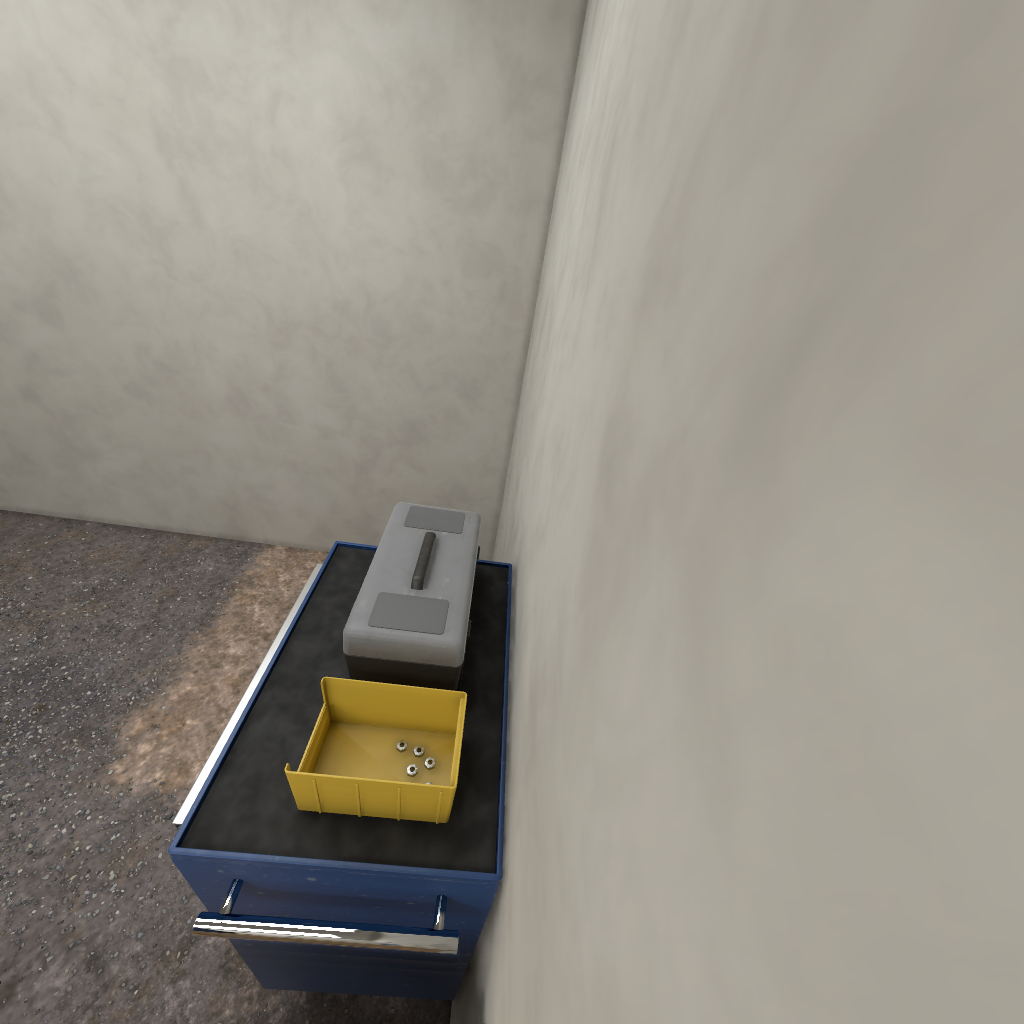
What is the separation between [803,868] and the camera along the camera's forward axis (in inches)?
5.14

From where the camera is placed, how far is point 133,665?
182.9 centimetres

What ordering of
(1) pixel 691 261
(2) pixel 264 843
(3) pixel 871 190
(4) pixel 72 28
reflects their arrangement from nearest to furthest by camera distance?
(3) pixel 871 190, (1) pixel 691 261, (2) pixel 264 843, (4) pixel 72 28

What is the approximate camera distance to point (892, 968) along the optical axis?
0.336ft

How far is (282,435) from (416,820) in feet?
6.193

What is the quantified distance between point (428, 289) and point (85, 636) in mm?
2002

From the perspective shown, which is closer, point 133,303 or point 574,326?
point 574,326

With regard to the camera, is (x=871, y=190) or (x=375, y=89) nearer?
(x=871, y=190)

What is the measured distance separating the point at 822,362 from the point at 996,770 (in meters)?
0.118

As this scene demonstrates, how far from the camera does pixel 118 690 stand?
1740 mm

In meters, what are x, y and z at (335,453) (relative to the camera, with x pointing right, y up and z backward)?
(-0.839, 0.278, -2.173)

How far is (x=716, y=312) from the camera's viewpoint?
0.765 feet

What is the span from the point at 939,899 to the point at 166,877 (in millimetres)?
1918

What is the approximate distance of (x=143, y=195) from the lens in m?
1.605

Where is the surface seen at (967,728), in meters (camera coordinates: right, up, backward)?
(0.094, -0.045, -0.094)

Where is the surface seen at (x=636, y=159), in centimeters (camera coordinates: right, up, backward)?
(12.3, 34.9, -45.3)

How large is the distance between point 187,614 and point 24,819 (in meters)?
0.822

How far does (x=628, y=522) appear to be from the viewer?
0.325 m

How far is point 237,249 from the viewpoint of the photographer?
169.4 cm

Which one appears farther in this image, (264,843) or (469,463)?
(469,463)

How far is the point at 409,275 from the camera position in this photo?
1731 mm

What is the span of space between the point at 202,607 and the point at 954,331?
2.559m

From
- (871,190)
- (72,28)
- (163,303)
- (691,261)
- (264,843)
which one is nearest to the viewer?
(871,190)
